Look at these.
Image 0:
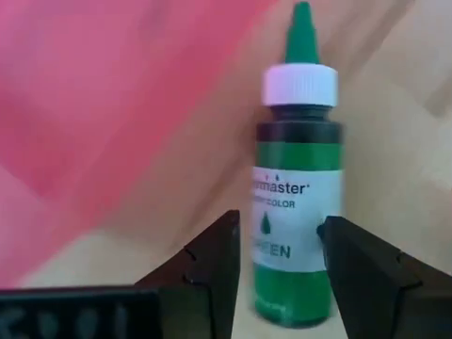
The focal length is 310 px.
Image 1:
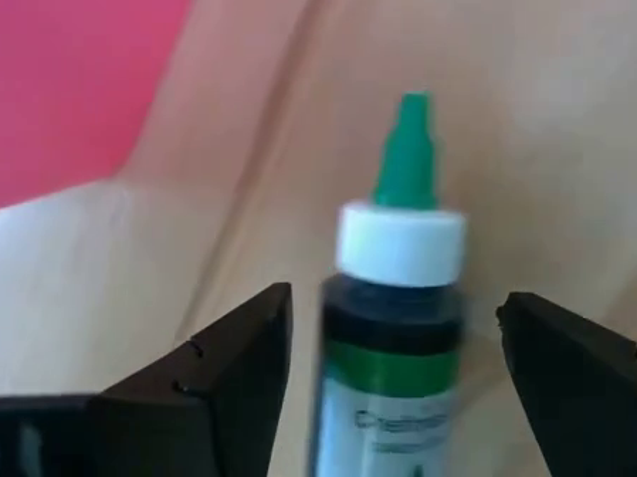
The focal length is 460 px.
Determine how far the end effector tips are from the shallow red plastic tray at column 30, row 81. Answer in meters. About 0.092 m
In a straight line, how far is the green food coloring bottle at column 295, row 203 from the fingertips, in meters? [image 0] About 0.009 m
